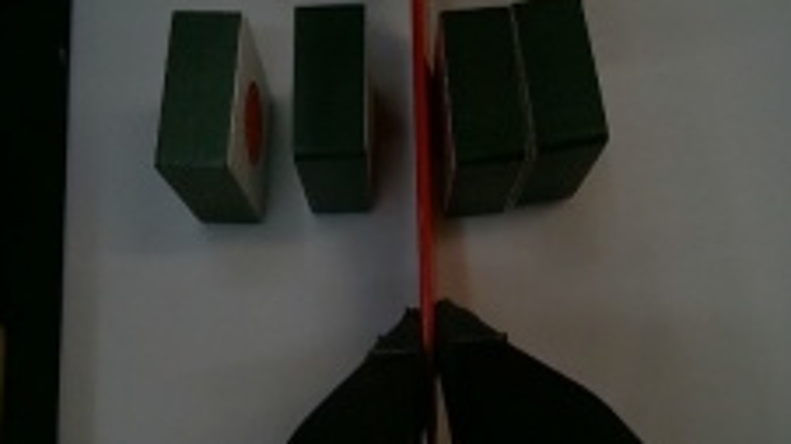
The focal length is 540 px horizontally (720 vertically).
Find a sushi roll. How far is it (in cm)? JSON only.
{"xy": [330, 106], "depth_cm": 15.2}
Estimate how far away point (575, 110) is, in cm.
14.9
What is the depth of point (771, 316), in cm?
18.0
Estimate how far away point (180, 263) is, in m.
0.181
